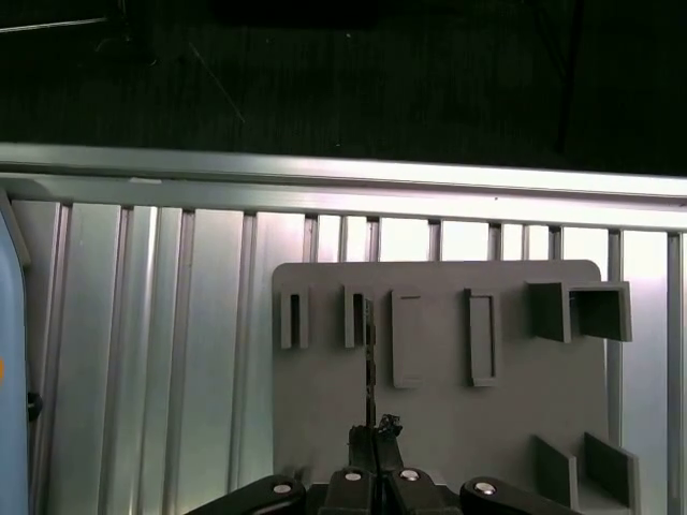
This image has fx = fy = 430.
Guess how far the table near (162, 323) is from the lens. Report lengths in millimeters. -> roughly 264 mm
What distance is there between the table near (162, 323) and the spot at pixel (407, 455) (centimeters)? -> roughly 17.2 cm
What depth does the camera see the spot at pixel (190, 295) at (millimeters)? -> roughly 265 mm
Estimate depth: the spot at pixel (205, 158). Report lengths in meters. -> roughly 0.270 m
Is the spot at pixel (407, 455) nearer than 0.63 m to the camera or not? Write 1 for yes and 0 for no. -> 1
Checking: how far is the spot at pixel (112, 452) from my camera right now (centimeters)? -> roughly 26.1 cm
